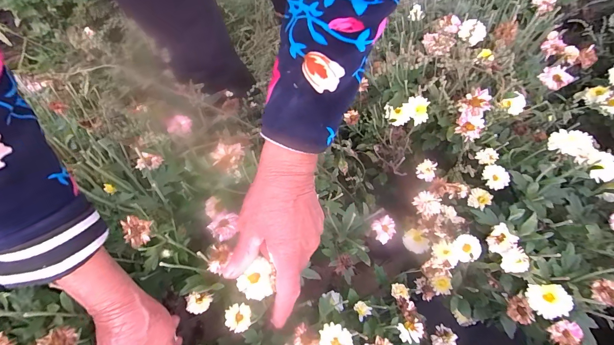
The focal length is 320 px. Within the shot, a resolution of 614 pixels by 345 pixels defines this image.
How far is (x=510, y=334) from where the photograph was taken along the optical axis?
401 millimetres

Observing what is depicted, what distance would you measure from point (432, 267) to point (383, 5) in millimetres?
342

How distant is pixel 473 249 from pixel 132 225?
1.336ft

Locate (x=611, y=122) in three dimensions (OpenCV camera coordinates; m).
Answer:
(0.554, -0.090, 0.576)

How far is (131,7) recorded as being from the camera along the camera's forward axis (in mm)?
395

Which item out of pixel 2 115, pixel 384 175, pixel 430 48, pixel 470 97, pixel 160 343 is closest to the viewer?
pixel 2 115

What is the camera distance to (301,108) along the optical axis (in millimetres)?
245

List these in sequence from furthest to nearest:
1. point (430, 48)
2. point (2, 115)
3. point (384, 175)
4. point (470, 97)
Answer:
point (384, 175), point (430, 48), point (470, 97), point (2, 115)

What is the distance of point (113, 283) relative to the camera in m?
0.278

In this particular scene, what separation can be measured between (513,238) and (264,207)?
0.933 feet

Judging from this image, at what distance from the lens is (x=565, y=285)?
1.140ft

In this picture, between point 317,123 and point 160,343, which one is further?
point 160,343

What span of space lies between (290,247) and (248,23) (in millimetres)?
813

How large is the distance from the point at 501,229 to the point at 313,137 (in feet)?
0.859

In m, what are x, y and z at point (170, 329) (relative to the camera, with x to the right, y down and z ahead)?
(-0.134, 0.154, 0.311)

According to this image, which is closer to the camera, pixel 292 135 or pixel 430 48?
pixel 292 135

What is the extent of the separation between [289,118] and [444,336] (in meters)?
0.364

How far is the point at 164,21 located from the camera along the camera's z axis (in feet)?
1.359

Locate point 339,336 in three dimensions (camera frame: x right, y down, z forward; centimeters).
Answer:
(3.0, 15.2, 29.4)

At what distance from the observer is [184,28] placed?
1.394 ft

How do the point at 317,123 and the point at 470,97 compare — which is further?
the point at 470,97

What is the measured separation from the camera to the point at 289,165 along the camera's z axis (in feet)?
0.868

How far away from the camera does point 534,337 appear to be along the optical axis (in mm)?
411
